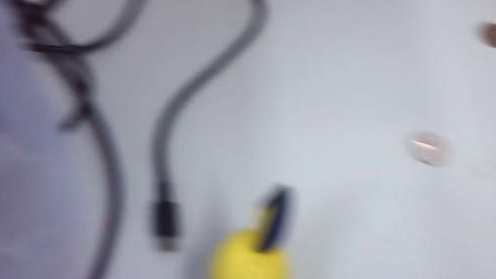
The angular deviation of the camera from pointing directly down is 28°.
